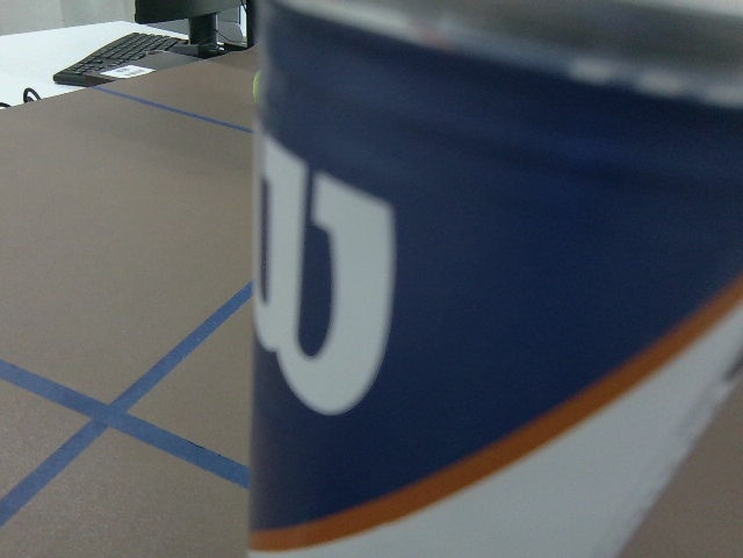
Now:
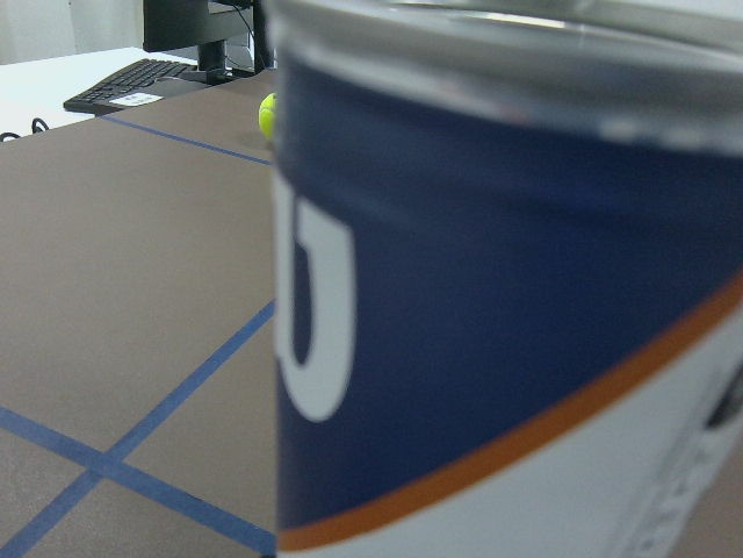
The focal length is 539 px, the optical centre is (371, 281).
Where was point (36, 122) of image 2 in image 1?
[27, 92]
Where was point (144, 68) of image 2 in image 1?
[134, 41]
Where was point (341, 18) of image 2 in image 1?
out of view
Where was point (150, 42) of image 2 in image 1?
[141, 14]
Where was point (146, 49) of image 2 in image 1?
[138, 21]
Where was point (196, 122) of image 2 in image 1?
[190, 94]
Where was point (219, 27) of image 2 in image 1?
[211, 0]
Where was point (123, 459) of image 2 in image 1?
[128, 411]
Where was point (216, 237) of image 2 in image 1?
[212, 205]
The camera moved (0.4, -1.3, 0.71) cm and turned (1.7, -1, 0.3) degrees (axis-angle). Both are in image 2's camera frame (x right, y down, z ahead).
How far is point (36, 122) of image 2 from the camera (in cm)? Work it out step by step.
Same point in image 1: (27, 92)
Lens distortion: small
Without the rotation = (27, 92) rotated by (-1.7, 1, -0.3) degrees = (42, 113)
Disparity in y = 113 − 122 = -9 px, too small to triangulate
Depth by eye ≈ 69.1 cm
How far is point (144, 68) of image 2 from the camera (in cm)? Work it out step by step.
Same point in image 1: (134, 41)
Lens distortion: small
Without the rotation = (134, 41) rotated by (-1.7, 1, -0.3) degrees = (147, 63)
Disparity in y = 63 − 68 = -5 px, too small to triangulate
Depth by eye ≈ 126.8 cm
